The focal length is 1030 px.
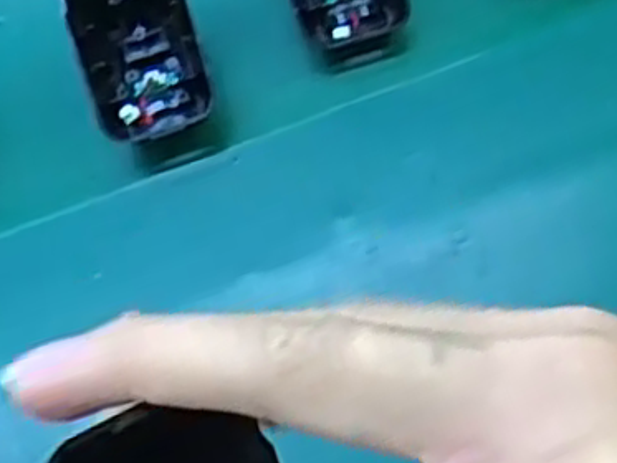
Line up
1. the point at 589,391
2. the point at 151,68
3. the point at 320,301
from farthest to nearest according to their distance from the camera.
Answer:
the point at 151,68
the point at 320,301
the point at 589,391

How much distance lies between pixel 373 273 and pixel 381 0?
11.1 centimetres

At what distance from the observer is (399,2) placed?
39.2cm

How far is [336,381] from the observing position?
0.560 ft

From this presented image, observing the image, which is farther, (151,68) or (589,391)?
(151,68)

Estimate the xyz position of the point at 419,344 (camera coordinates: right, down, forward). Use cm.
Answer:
(1.8, 1.8, 16.9)

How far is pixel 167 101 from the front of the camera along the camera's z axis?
394 millimetres

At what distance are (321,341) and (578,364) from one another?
0.041 meters

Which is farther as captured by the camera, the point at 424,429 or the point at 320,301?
the point at 320,301

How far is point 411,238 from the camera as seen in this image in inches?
14.35

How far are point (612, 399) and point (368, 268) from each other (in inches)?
8.35

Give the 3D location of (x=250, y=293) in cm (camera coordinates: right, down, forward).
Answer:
(-2.0, 2.1, 36.7)

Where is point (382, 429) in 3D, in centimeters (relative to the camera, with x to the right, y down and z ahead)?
(1.2, 3.2, 17.0)

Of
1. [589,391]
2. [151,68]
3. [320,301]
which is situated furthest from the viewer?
[151,68]

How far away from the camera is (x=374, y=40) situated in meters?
0.403

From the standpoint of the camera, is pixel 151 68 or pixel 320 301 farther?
pixel 151 68

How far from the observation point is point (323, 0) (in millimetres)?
399

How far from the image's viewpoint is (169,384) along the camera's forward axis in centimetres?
17.8

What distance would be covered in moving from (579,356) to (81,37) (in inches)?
10.83

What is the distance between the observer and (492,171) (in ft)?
1.219

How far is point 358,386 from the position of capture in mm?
170
